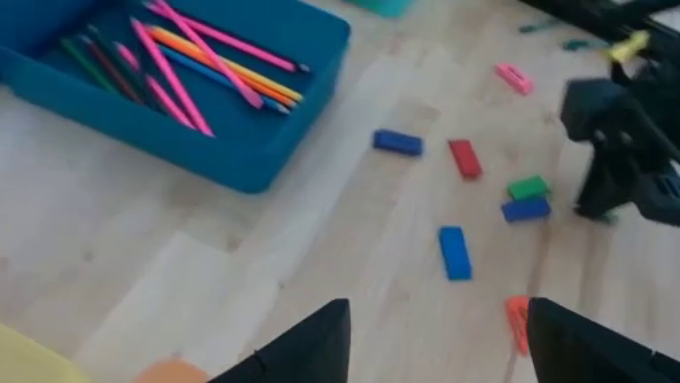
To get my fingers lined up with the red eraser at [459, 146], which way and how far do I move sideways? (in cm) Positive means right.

+4.7

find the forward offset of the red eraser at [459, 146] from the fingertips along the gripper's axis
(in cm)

35.4

